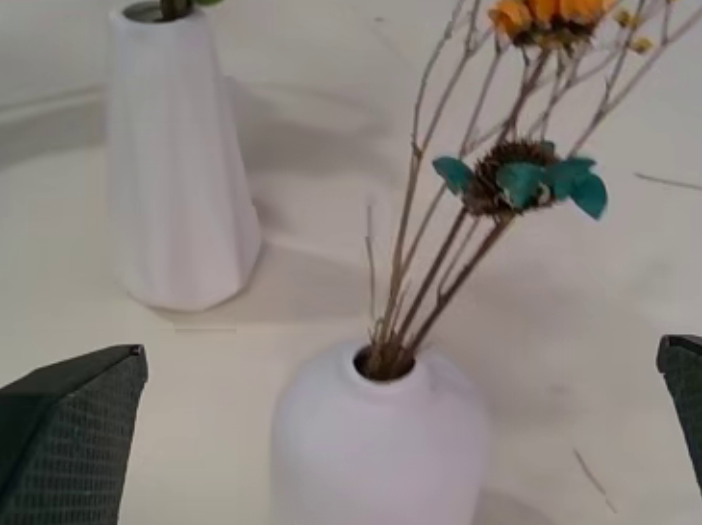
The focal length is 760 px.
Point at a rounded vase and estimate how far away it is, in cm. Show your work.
Pixel: (379, 481)
Endpoints: (272, 480), (483, 480)
Apparent size = 483 − 272 = 211 px
Actual size ≈ 6.8 cm
Distance = focal length × actual size ÷ apparent size = 760 × 6.8 ÷ 211 = 24.5 cm
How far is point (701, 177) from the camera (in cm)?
53.4
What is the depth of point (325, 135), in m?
0.55
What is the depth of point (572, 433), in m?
0.35
